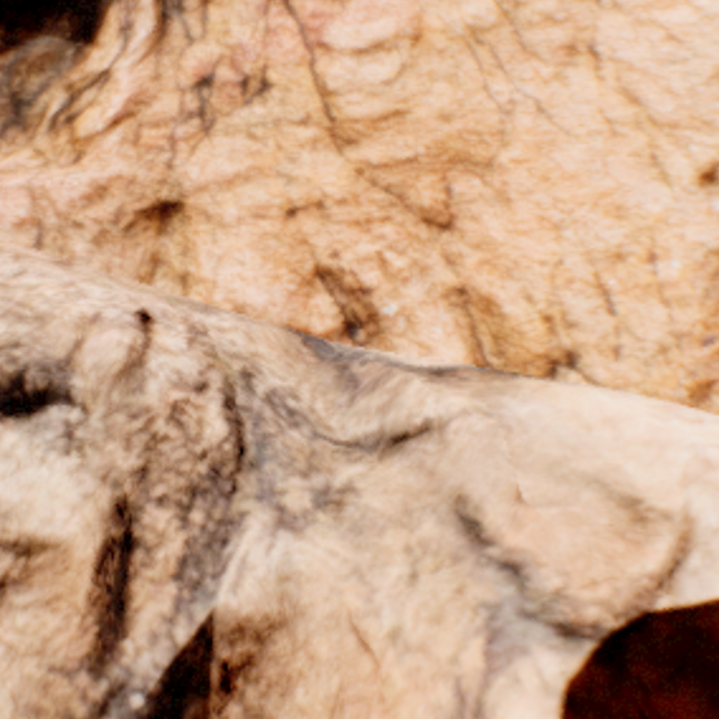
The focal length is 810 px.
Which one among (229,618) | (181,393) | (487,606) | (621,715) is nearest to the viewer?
(621,715)

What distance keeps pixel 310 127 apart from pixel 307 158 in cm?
49

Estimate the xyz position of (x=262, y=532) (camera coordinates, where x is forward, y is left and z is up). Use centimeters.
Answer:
(347, 44, -74)

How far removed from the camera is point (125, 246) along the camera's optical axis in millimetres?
8868

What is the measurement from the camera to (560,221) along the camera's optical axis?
30.9 ft

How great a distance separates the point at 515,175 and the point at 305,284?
2.95 meters

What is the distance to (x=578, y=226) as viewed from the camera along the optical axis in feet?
30.7

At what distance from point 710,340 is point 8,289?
7117mm

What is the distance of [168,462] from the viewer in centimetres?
354

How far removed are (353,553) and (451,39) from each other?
888 centimetres

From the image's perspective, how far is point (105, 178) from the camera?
359 inches

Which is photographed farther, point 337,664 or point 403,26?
point 403,26

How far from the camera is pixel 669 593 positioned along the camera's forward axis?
8.72 feet

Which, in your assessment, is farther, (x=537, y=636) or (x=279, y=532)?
(x=279, y=532)

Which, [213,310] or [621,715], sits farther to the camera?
[213,310]

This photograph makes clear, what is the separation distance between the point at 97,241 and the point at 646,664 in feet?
25.1

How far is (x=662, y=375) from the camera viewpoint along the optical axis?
8576 millimetres

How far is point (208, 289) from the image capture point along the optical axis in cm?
855

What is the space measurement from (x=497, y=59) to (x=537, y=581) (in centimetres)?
911

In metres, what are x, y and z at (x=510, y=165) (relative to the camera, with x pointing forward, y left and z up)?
(9.81, -1.72, 2.31)

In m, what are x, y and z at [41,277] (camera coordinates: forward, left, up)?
(4.24, 1.75, 0.45)

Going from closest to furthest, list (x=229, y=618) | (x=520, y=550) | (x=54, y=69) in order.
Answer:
(x=520, y=550) → (x=229, y=618) → (x=54, y=69)

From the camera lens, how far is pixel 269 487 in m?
3.61
